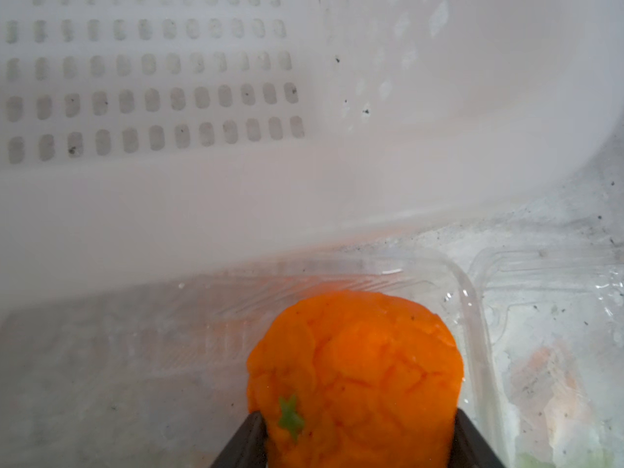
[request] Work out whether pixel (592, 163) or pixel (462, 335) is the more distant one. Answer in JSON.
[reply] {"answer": "pixel (592, 163)"}
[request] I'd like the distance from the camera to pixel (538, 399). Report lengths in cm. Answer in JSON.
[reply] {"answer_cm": 13.5}
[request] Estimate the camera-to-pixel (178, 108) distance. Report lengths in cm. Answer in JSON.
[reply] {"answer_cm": 15.2}
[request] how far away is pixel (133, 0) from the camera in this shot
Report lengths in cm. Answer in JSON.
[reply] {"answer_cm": 16.1}
